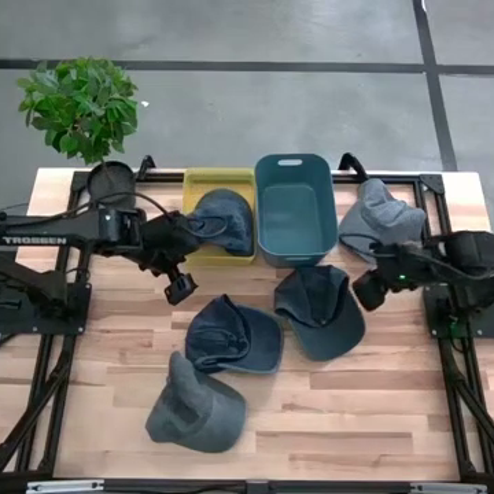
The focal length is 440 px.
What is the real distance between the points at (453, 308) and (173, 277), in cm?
58.7
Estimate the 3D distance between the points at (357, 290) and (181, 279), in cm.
33.0
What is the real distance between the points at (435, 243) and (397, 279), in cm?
11.1
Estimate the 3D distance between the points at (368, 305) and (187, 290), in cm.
33.7
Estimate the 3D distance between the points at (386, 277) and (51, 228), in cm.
60.0
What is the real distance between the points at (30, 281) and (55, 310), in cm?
10.2
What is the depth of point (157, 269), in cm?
84.1
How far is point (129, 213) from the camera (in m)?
0.759
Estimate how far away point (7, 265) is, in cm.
80.2
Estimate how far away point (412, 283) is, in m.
0.794
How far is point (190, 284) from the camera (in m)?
0.827
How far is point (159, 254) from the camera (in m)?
0.815
